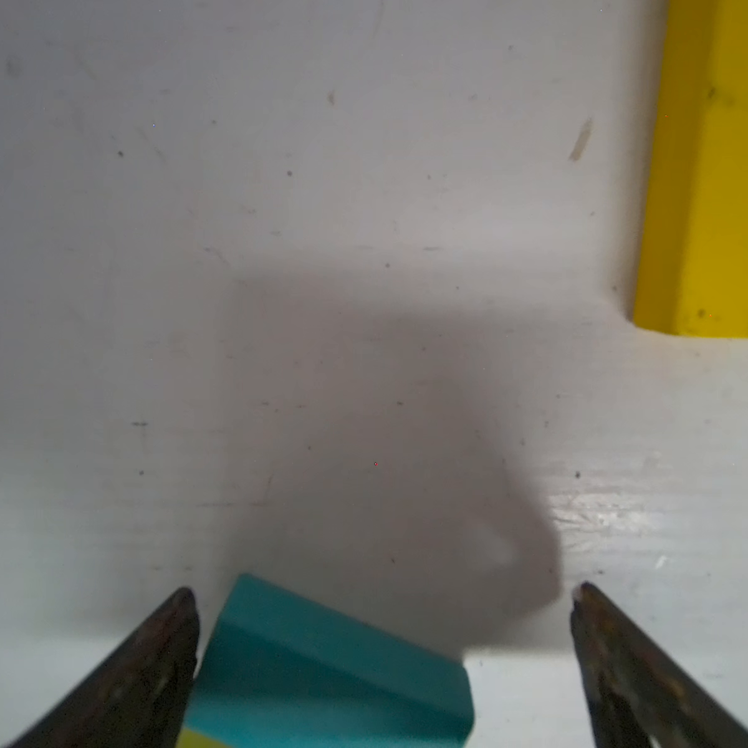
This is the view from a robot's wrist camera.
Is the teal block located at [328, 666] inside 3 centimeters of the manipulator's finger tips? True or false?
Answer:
true
